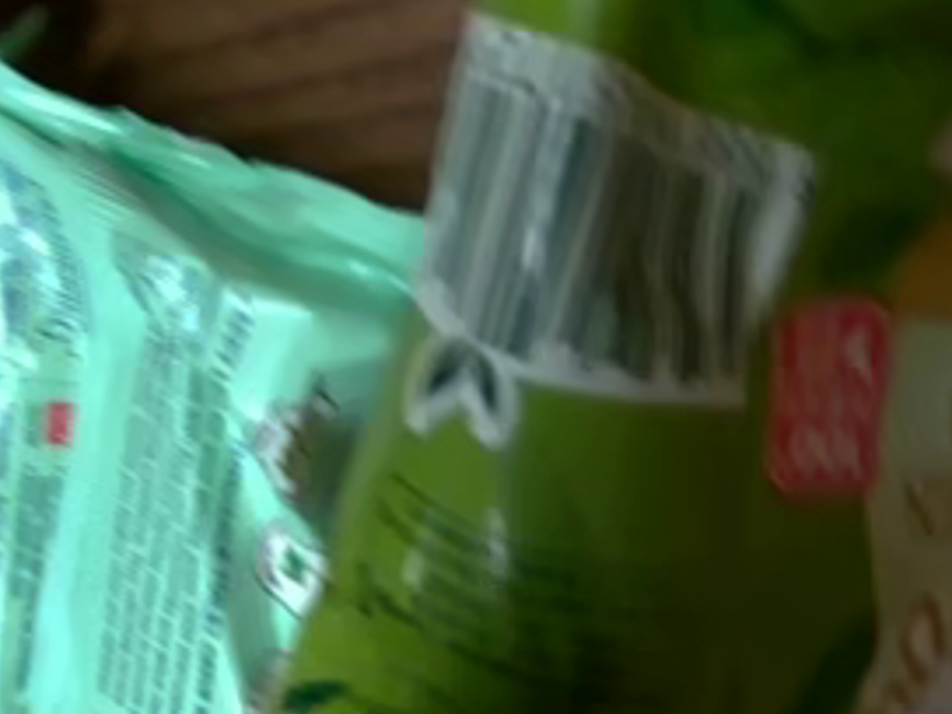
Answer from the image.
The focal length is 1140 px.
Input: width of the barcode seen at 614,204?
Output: 2.3 cm.
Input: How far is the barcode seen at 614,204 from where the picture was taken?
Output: 6.9 cm.
